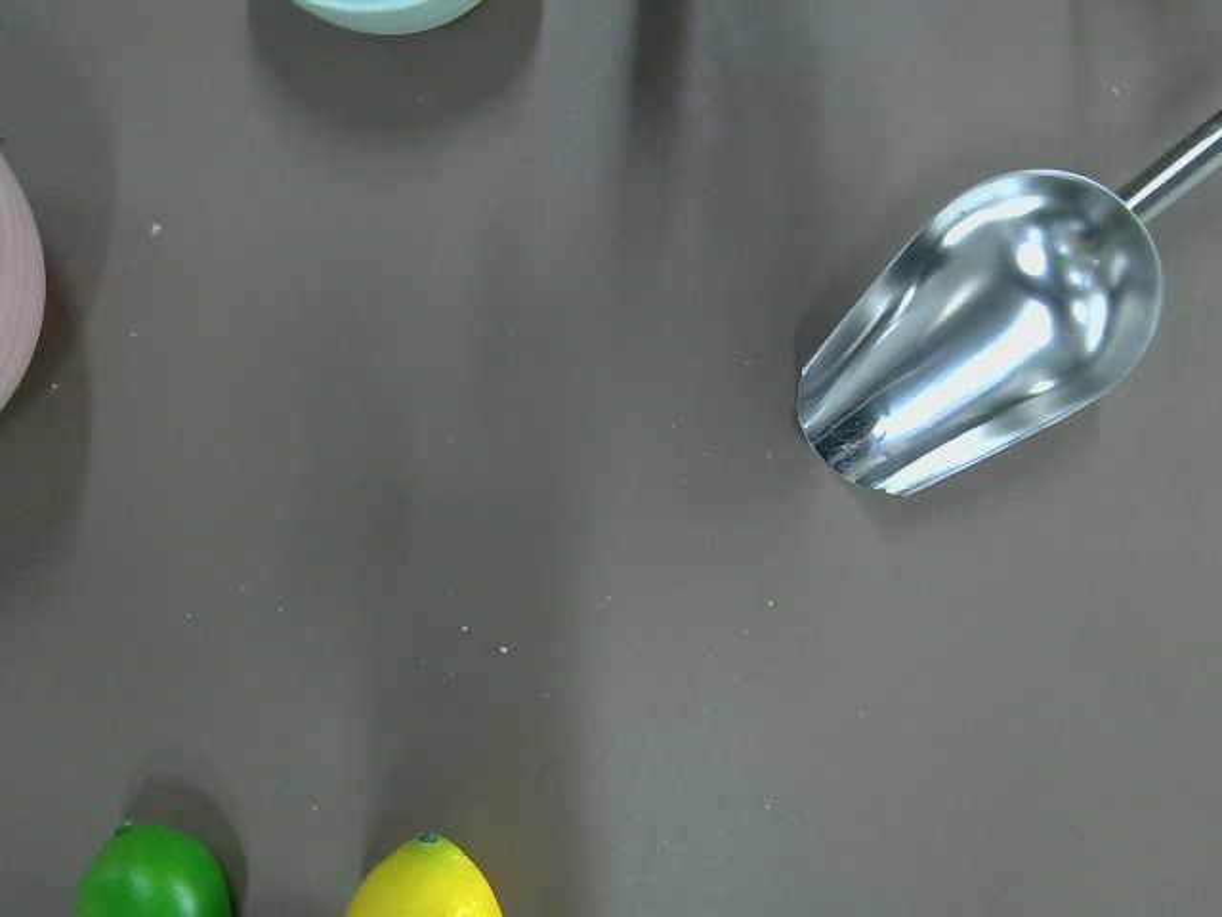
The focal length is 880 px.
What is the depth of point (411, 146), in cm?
40.0
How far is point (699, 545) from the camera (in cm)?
38.8
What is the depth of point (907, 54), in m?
0.396
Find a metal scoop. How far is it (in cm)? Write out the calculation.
Location: (1020, 304)
Endpoints: (968, 190), (1082, 406)
Apparent size = √((1082 − 968)² + (406 − 190)²) = 244 px
Physical size ≈ 9.9 cm
Depth = focal length × physical size / apparent size = 880 × 9.9 / 244 = 35.7 cm
